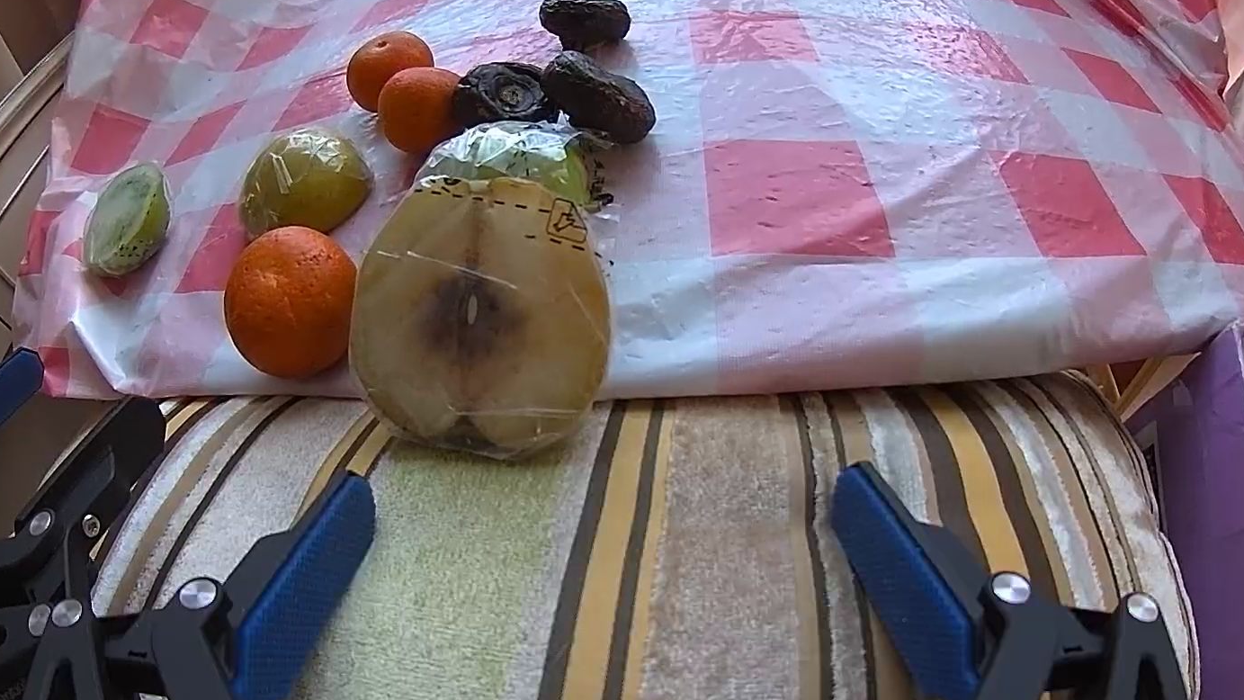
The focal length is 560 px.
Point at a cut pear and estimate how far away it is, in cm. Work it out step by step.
Position in the image: (479, 310)
Edge pixels: (464, 446), (503, 177)
Size in the image = sqrt((503 - 464)^2 + (446 - 177)^2) = 272 px
Physical size: about 6.0 cm
Distance from the camera = focal length * physical size / size in the image = 560 * 6.0 / 272 = 12.4 cm
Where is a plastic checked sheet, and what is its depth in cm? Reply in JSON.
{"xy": [939, 42], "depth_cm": 21.5}
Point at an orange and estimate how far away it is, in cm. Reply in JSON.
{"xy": [290, 286], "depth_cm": 13.3}
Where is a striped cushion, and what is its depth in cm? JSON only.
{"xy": [589, 664], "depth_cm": 8.4}
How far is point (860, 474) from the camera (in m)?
0.100
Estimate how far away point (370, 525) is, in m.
0.108
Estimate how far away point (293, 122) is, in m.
0.255
